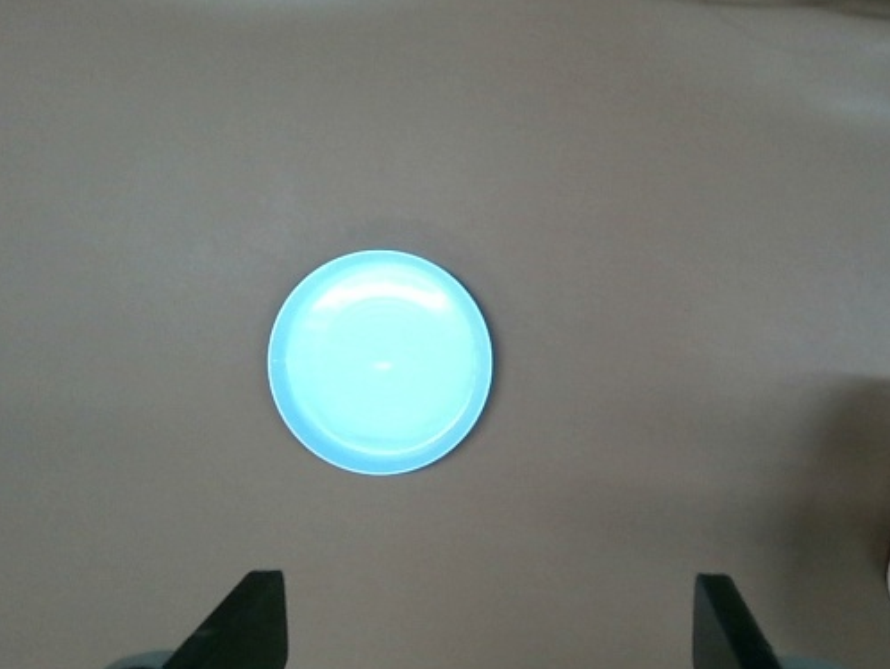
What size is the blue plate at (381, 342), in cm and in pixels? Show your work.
True span ≈ 18.5 cm
Edge pixels: (301, 283), (459, 441)
Apparent span = √((459 − 301)² + (441 − 283)²) = 223 px
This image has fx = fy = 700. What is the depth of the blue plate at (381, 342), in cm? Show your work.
Distance = focal length × true span / apparent span = 700 × 18.5 / 223 = 58.1 cm
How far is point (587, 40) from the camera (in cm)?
58.3
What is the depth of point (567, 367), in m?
0.589
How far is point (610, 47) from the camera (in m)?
0.583
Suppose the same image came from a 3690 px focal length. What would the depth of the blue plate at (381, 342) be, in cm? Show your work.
Distance = focal length × true span / apparent span = 3690 × 18.5 / 223 = 306.1 cm
